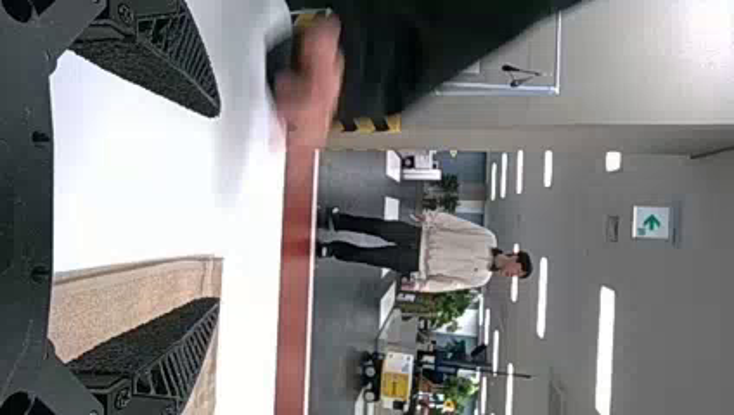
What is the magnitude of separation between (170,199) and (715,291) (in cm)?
302.1

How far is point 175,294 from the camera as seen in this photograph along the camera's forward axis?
39.1cm

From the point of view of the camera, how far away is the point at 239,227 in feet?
1.682

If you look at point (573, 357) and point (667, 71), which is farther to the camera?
point (573, 357)

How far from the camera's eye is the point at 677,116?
1827 millimetres

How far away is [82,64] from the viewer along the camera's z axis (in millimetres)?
286

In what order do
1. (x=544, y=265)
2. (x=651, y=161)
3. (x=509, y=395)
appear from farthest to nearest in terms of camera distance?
(x=509, y=395)
(x=544, y=265)
(x=651, y=161)

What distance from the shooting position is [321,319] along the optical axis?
139.40 inches

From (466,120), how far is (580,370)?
385.5cm

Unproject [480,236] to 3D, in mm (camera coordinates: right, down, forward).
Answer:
(953, 253, 3156)

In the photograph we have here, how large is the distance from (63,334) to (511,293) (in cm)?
811.9

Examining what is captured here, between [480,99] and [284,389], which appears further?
[284,389]

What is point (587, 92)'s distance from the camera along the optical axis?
6.283 ft

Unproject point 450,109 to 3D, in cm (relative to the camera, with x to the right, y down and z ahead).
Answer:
(46.1, -53.1, 206.2)

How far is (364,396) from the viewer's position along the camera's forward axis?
221.84 inches

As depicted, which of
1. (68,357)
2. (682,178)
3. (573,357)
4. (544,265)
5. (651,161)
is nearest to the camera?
(68,357)

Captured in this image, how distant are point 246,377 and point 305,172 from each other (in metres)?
2.506

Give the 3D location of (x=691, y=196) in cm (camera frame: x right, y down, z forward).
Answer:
(219.2, -6.6, 250.6)

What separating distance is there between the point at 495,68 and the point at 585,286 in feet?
11.241

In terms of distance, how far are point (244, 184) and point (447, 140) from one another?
209.0 centimetres

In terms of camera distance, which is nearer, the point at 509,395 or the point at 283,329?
the point at 283,329

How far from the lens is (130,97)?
33.1cm

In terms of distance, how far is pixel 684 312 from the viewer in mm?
2520
